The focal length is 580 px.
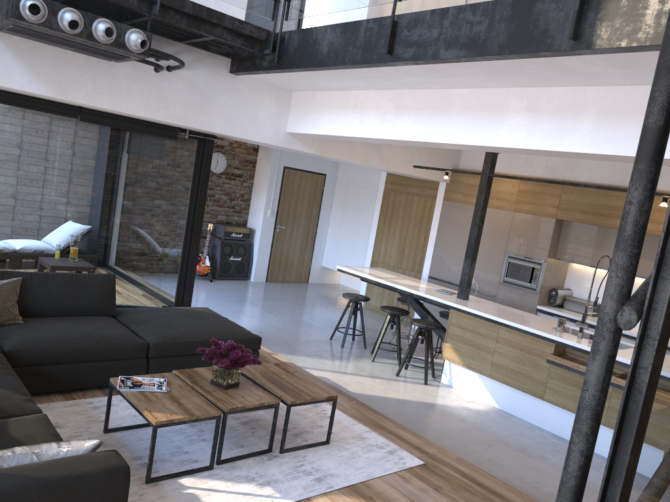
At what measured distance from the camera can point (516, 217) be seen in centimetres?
767

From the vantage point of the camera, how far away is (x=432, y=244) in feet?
28.5

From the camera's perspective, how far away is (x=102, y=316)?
4738mm

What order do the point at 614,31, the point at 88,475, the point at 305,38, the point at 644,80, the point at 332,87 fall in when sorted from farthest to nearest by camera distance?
the point at 332,87 > the point at 305,38 > the point at 644,80 > the point at 614,31 > the point at 88,475

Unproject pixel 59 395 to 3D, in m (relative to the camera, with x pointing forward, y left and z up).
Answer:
(3.96, 1.88, -0.92)

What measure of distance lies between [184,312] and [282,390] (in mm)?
1806

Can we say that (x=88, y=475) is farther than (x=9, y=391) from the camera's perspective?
No

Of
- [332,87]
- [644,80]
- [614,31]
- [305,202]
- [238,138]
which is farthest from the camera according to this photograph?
[305,202]

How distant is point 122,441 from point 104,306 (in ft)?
5.12

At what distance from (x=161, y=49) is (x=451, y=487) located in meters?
4.47

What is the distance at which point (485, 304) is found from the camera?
256 inches

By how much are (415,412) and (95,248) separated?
3741 mm

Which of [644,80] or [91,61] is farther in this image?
[91,61]

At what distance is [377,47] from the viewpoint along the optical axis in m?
4.31

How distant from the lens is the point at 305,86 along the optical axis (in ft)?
19.5

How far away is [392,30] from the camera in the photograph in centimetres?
415

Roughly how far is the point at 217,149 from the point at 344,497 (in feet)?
25.2

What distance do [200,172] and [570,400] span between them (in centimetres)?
444

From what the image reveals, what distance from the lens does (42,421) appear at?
9.21ft

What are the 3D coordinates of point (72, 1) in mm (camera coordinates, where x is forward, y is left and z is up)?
(4789, 2163, 2134)

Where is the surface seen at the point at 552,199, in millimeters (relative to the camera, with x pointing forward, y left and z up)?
(7302, -2738, 767)

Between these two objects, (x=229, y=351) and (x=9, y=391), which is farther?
(x=229, y=351)

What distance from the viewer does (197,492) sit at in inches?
121
